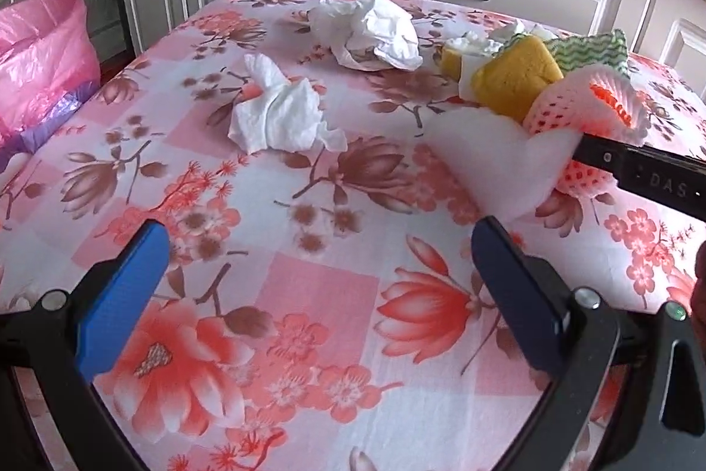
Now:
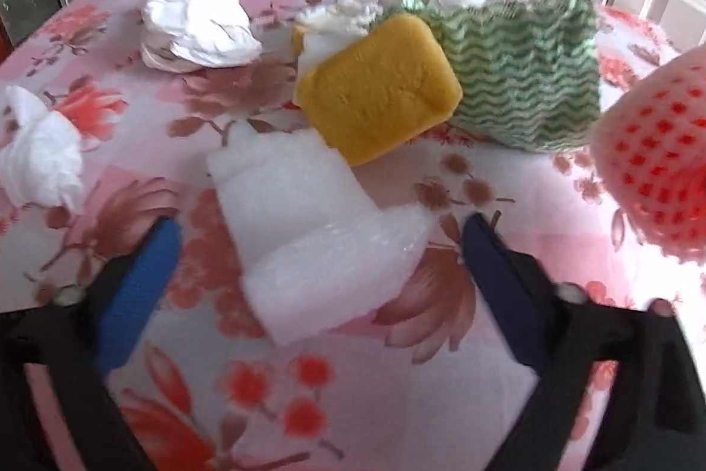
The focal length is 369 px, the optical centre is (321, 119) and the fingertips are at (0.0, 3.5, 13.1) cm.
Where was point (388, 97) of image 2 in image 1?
[527, 81]
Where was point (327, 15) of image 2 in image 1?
[464, 44]
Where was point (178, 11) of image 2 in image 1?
[386, 25]
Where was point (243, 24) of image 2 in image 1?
[415, 42]
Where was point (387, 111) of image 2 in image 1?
[527, 89]
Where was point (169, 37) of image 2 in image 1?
[377, 42]
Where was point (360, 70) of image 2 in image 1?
[511, 67]
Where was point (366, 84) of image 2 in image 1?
[515, 74]
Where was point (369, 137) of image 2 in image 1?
[518, 105]
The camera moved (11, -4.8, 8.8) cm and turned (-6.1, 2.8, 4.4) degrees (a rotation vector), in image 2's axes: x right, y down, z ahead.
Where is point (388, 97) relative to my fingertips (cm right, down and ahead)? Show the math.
Same point in image 1: (527, 81)
Lens distortion: too large to triangulate
Depth ≈ 14.5 cm
Right of the camera = (x - centre x) · depth / focal length = (388 - 321) · 14.5 / 369 = 2.6 cm
Down from the camera = (y - centre y) · depth / focal length = (97 - 119) · 14.5 / 369 = -0.9 cm
From the fingertips = (right, down, depth) - fingertips = (2.6, -0.9, 14.5) - (0.0, 3.5, 13.1) = (2.6, -4.4, 1.4) cm
Between the fingers? no
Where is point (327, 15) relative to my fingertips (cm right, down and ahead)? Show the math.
Same point in image 1: (464, 44)
Lens distortion: too large to triangulate
Depth ≈ 23.6 cm
Right of the camera = (x - centre x) · depth / focal length = (327 - 321) · 23.6 / 369 = 0.4 cm
Down from the camera = (y - centre y) · depth / focal length = (15 - 119) · 23.6 / 369 = -6.7 cm
From the fingertips = (right, down, depth) - fingertips = (0.4, -6.7, 23.6) - (0.0, 3.5, 13.1) = (0.4, -10.2, 10.5) cm
Between the fingers? no
